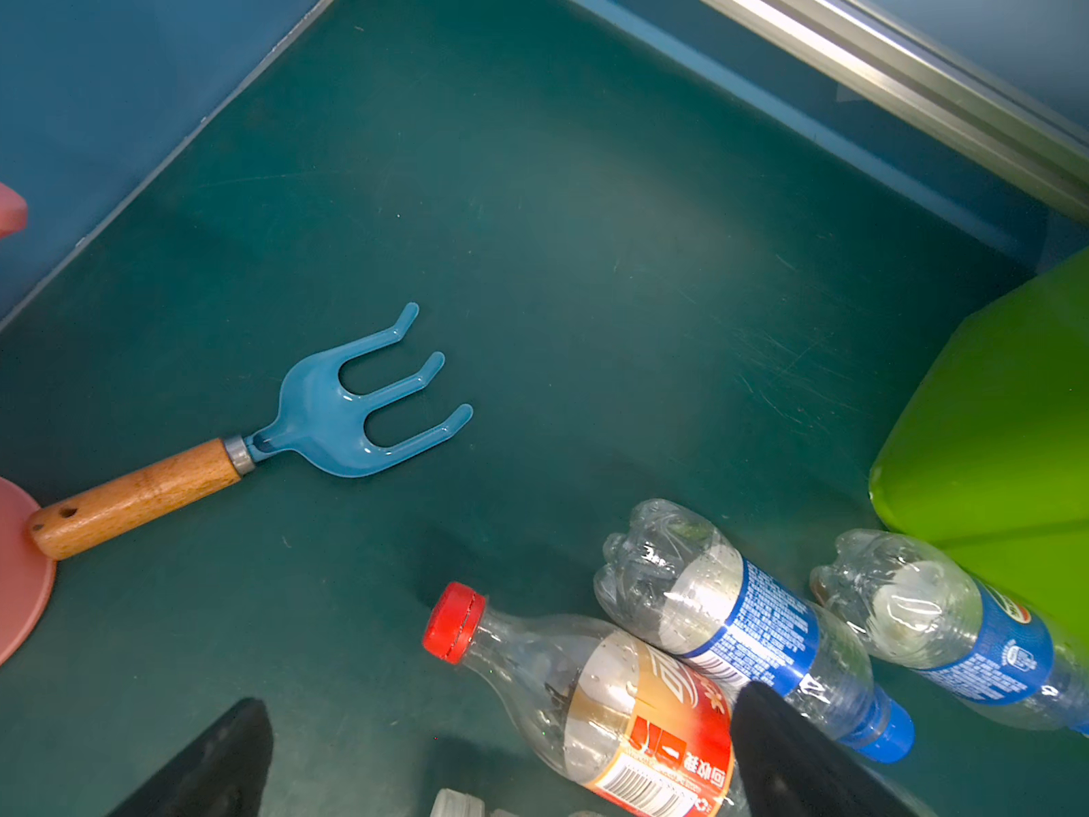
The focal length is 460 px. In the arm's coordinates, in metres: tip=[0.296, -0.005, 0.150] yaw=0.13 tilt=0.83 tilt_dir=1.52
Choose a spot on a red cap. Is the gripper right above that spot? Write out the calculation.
Red cap: at (454, 623)
Going straight down, the gripper lands at: (441, 664)
Offset right in the picture ≈ 0.004 m
Offset up in the picture ≈ 0.016 m
Picture right, in the arm's axes = (cos(yaw), sin(yaw)) = (cos(0.13), sin(0.13)) = (0.992, 0.130)
Picture up, in the arm's axes = (-sin(yaw), cos(yaw)) = (-0.130, 0.992)
Move = offset right × picture right + offset up × picture up = 0.004 × (0.992, 0.130) + 0.016 × (-0.130, 0.992) = (0.002, 0.016) m
New position = tip + move = (0.296, -0.005) + (0.002, 0.016) = (0.298, 0.011) m
Distance to move = √(0.002² + 0.016²) = 0.016 m
Lined up (within 0.02 m)? 0.016 < 0.02, so yes
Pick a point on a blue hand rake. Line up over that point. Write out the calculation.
Blue hand rake: at (345, 417)
Going straight down, the gripper lands at: (441, 664)
Offset right in the picture ≈ -0.051 m
Offset up in the picture ≈ 0.110 m
Picture right, in the arm's axes = (cos(yaw), sin(yaw)) = (cos(0.13), sin(0.13)) = (0.992, 0.130)
Picture up, in the arm's axes = (-sin(yaw), cos(yaw)) = (-0.130, 0.992)
Move = offset right × picture right + offset up × picture up = -0.051 × (0.992, 0.130) + 0.110 × (-0.130, 0.992) = (-0.065, 0.102) m
New position = tip + move = (0.296, -0.005) + (-0.065, 0.102) = (0.231, 0.097) m
Distance to move = √((-0.065)² + 0.102²) = 0.121 m
Lined up to begin with (within 0.02 m)? 0.121 ≥ 0.02, so no
